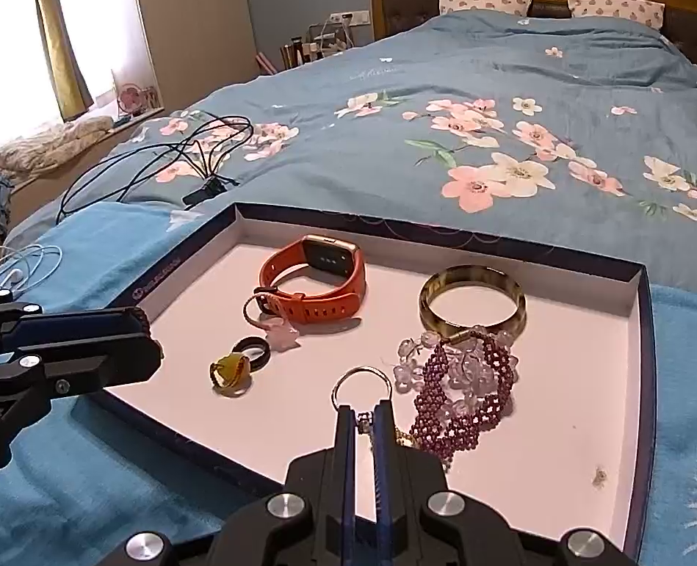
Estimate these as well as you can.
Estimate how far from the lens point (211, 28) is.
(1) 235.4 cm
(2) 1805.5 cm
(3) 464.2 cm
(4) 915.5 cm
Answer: (1)
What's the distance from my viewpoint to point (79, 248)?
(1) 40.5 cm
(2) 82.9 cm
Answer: (1)
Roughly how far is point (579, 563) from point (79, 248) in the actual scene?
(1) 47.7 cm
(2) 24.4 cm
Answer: (1)
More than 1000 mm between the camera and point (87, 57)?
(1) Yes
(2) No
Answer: (1)
